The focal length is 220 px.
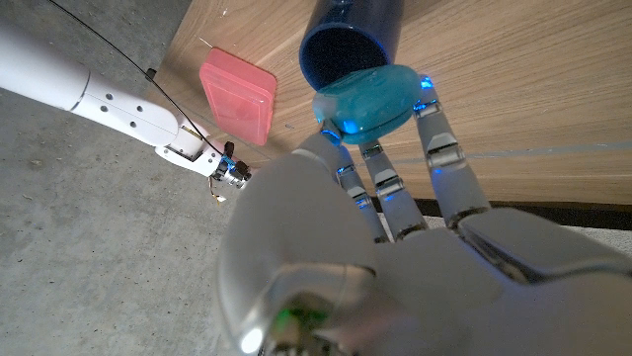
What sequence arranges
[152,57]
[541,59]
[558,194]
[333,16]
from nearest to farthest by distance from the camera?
[333,16] → [541,59] → [558,194] → [152,57]

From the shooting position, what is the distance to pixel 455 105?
12.95 inches

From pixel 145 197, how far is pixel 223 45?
63.0cm

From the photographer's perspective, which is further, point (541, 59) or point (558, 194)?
point (558, 194)

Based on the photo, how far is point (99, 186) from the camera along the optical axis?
26.39 inches

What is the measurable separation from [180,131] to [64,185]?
50.4 centimetres

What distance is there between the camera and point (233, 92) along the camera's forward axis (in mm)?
372

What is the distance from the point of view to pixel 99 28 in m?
0.67

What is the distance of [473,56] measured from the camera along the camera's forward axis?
0.841ft

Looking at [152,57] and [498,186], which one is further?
[152,57]

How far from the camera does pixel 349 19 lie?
0.522 ft

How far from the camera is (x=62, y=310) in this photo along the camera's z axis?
2.058 ft

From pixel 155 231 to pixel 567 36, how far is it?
1.02 metres

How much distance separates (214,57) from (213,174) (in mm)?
221

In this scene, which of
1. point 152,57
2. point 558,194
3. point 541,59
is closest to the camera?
point 541,59

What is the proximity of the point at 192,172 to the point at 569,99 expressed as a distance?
0.98 m

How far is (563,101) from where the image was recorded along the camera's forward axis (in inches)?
10.76

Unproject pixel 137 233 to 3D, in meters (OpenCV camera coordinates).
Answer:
(-0.605, 0.139, 0.739)

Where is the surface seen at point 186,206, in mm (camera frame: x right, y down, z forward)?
(-502, 60, 839)

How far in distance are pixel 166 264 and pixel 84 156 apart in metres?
0.40

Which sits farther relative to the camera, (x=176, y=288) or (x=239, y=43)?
(x=176, y=288)

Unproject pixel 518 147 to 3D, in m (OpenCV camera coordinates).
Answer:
(0.342, -0.064, 0.371)

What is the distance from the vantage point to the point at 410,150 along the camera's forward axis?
48.0 centimetres
